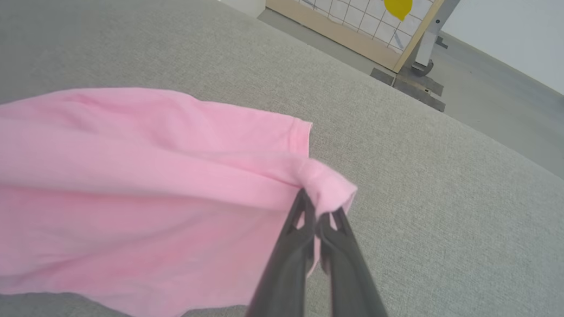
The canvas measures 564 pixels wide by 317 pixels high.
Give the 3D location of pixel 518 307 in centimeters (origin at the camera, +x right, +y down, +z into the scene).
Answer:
(21.6, 13.7, 21.6)

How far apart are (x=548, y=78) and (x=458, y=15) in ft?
1.085

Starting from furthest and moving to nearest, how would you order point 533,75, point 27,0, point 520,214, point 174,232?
point 533,75
point 27,0
point 520,214
point 174,232

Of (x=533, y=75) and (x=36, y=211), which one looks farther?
(x=533, y=75)

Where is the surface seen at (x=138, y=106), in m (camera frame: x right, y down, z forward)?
(-0.123, -0.045, 0.244)

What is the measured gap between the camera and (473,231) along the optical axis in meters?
0.242

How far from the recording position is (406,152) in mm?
273

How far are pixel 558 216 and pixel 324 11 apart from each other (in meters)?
0.732

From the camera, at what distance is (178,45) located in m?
0.300

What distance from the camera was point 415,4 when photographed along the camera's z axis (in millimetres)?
629

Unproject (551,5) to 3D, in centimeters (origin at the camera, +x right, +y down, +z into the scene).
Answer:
(65.6, -37.6, 58.3)

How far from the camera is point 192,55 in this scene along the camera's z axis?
0.296 m

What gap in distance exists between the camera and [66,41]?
0.939 feet

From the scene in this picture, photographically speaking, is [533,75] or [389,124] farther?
[533,75]

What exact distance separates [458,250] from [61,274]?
318 millimetres

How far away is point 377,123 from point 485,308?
200mm

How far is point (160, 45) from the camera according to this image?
29.7 cm

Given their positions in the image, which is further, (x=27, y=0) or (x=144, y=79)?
(x=27, y=0)

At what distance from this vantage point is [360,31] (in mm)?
763

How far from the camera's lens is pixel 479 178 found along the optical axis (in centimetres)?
27.1

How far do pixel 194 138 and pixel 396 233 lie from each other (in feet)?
0.646

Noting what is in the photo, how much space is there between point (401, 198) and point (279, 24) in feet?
2.549

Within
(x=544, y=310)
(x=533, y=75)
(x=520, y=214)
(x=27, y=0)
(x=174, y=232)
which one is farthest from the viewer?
(x=533, y=75)
